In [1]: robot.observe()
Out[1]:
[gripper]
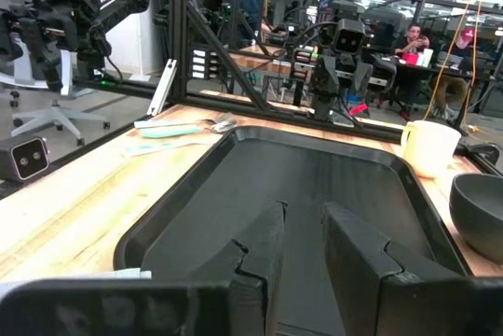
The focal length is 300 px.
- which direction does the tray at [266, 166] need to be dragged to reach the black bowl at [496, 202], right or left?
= right
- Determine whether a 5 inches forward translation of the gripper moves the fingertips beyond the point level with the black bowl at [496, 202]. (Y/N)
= N
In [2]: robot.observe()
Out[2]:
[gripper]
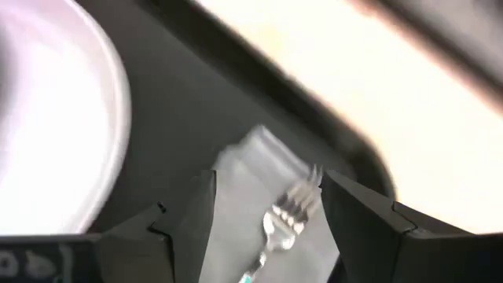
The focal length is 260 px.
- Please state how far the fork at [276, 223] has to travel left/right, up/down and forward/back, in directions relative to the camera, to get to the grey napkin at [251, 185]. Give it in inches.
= left: 0.8, then up: 1.1, then forward: 0.1
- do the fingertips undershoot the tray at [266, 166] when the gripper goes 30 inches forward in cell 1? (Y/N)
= N
